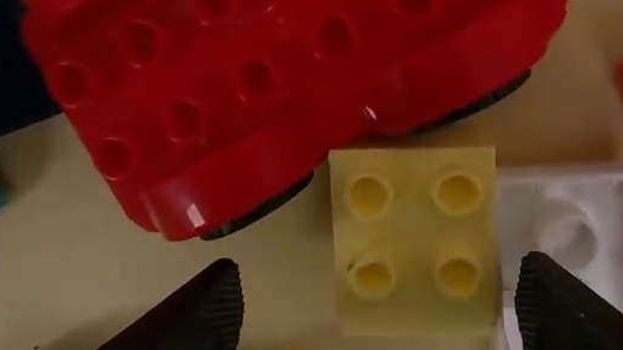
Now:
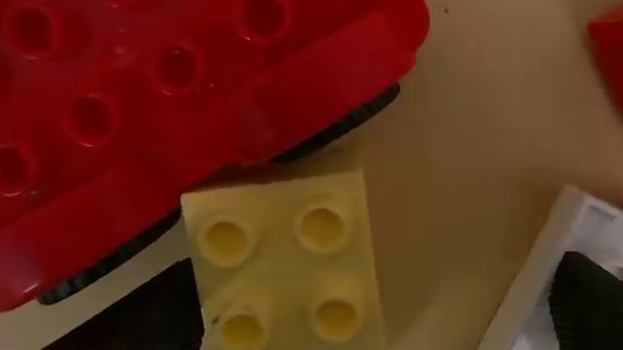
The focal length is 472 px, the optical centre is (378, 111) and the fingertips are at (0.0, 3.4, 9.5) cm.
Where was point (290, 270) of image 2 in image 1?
[419, 229]
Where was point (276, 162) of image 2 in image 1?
[405, 132]
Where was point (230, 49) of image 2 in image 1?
[383, 24]
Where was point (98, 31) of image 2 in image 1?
[270, 4]
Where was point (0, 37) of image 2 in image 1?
[182, 6]
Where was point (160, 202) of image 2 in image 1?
[305, 160]
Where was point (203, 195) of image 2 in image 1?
[351, 153]
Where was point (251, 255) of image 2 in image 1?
[388, 211]
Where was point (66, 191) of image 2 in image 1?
[229, 144]
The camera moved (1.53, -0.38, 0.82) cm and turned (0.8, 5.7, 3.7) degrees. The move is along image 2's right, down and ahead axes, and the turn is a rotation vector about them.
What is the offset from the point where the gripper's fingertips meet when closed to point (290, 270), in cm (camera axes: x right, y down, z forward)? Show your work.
Same point in image 1: (419, 229)
Lens distortion: small
Corrected for the turn = (419, 229) rotated by (-0.8, -5.7, -3.7) degrees = (380, 234)
Parallax in x = 380 − 290 = 90 px
Pixels from centre = 380 − 378 = 2 px
Depth = (focal length × move right − pixels from centre × move ahead) ÷ parallax = (472 × 1.53 − 2 × 0.82) ÷ 90 = (722.16 − 1.64) ÷ 90 = 720.52 ÷ 90 = 8.0 cm
Right of the camera = (x − centre x) × depth ÷ focal length = (290 − 378) × 8.0 ÷ 472 = -1.5 cm
Down from the camera = (y − centre y) × depth ÷ focal length = (270 − 111) × 8.0 ÷ 472 = 2.7 cm
Offset = (right, down, depth) − fingertips = (-1.5, 2.7, 8.0) − (0.0, 3.4, 9.5) = (-1.5, -0.7, -1.5) cm
Would the fingertips close on that exact spot? maybe
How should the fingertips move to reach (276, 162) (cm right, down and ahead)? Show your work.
Same point in image 1: (405, 132)
Lens distortion: small
Corrected for the turn = (405, 132) rotated by (-0.8, -5.7, -3.7) degrees = (360, 138)
Parallax in x = 360 − 276 = 84 px
Pixels from centre = 360 − 378 = -18 px
Depth = (focal length × move right − pixels from centre × move ahead) ÷ parallax = (472 × 1.53 − (-18) × 0.82) ÷ 84 = (722.16 − (-14.76)) ÷ 84 = 736.92 ÷ 84 = 8.8 cm
Right of the camera = (x − centre x) × depth ÷ focal length = (276 − 378) × 8.8 ÷ 472 = -1.9 cm
Down from the camera = (y − centre y) × depth ÷ focal length = (162 − 111) × 8.8 ÷ 472 = 1.0 cm
Offset = (right, down, depth) − fingertips = (-1.9, 1.0, 8.8) − (0.0, 3.4, 9.5) = (-1.9, -2.4, -0.7) cm
Would the fingertips close on that exact spot? no
